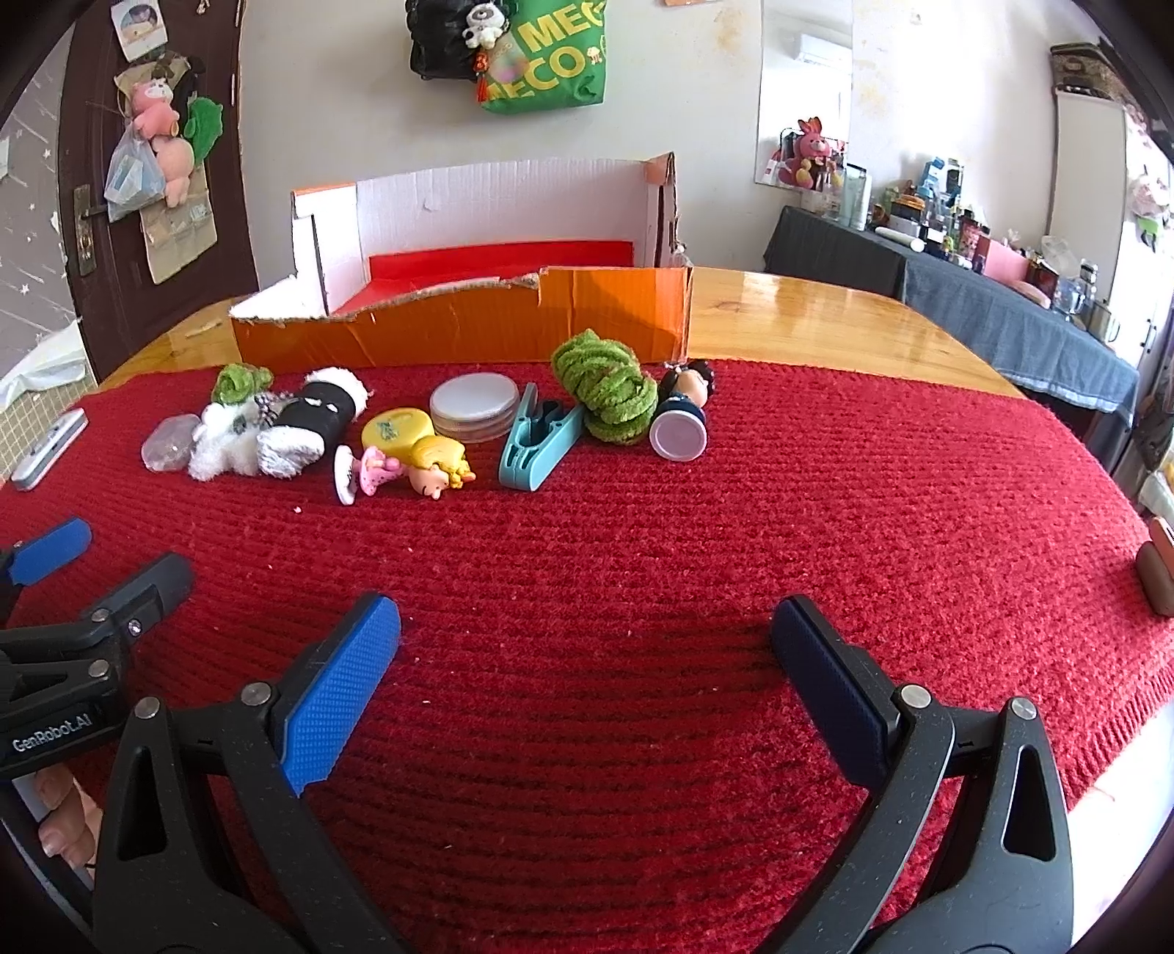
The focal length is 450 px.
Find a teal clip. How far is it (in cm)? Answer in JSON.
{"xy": [544, 432], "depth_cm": 16.9}
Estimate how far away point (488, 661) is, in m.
0.103
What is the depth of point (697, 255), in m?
1.235
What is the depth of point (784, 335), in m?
0.294
